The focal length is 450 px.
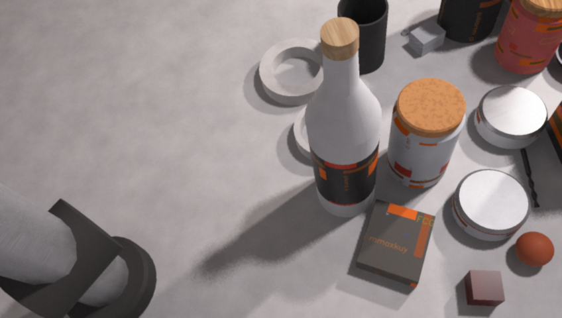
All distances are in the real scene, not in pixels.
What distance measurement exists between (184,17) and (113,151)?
0.926ft

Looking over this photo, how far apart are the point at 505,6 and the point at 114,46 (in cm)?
64.7

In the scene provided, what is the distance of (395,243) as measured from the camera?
54.4cm

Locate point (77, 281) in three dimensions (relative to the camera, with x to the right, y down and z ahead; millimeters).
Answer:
(-206, 124, 458)

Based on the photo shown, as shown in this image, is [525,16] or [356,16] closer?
[525,16]

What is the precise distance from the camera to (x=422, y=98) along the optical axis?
498 millimetres

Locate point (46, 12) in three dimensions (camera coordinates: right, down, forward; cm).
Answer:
(-45.2, -28.3, 87.7)

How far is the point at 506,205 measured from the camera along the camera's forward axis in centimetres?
53.8

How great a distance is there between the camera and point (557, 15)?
558 millimetres

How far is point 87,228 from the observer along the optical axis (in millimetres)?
456

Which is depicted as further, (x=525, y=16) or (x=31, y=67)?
(x=31, y=67)

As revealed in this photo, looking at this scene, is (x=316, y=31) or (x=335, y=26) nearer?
(x=335, y=26)

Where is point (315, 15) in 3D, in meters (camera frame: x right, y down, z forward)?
(0.058, -0.244, 0.773)

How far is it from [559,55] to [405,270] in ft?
1.308

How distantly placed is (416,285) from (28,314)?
1.624 feet

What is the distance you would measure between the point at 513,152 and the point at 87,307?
0.579 meters

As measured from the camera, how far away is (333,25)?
35.4 centimetres

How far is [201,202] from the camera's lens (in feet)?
2.085

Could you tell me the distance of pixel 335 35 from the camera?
349mm

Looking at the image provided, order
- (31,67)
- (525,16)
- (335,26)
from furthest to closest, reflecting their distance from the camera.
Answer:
(31,67)
(525,16)
(335,26)

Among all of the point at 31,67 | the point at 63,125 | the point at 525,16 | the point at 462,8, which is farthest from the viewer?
the point at 31,67

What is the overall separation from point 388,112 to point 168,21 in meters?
0.431

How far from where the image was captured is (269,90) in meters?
0.687
